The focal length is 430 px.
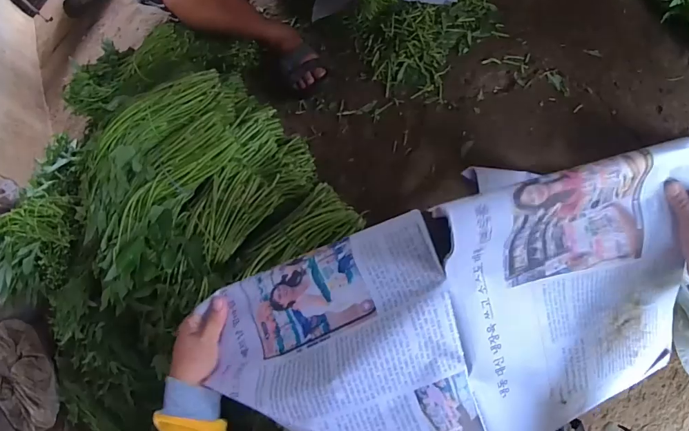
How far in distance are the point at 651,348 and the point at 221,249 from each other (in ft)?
2.229

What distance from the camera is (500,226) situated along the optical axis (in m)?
0.323

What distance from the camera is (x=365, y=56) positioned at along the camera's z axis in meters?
1.015

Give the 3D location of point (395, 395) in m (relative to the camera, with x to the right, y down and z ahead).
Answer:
(0.041, 0.160, 0.352)

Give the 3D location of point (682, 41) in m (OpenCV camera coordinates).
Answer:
(0.840, -0.477, 0.770)

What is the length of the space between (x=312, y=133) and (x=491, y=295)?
67.9 cm

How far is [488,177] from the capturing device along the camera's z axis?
758mm

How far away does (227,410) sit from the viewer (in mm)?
783

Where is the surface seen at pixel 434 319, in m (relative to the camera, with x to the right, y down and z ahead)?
(0.078, 0.093, 0.363)

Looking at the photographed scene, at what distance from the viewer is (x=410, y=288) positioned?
0.380 metres

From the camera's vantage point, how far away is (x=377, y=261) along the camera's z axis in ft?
1.309

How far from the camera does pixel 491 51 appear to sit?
0.911 m

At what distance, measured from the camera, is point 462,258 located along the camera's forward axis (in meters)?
0.357

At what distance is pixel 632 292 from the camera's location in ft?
1.231

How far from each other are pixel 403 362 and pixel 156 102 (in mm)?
627

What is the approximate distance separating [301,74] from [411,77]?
0.259m
